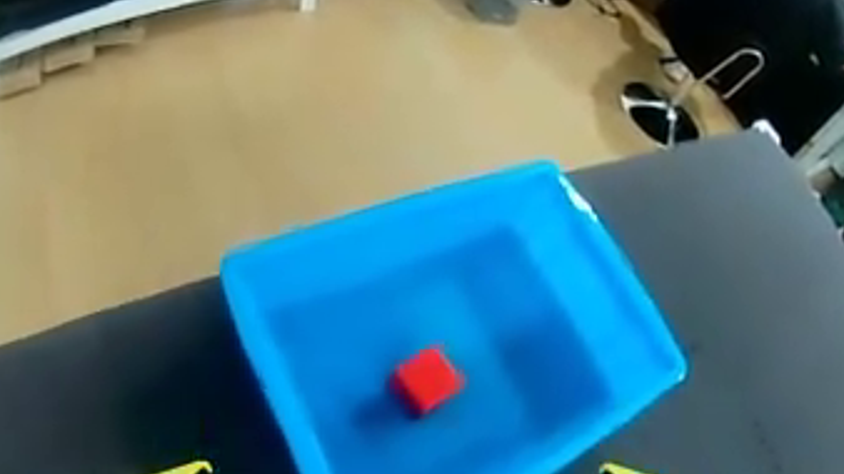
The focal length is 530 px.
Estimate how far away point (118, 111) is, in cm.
123.8
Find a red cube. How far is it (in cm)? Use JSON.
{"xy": [425, 380], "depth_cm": 28.6}
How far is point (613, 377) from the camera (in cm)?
33.7
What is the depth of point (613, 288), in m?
0.316
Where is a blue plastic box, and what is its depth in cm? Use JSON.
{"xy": [498, 270], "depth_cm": 36.7}
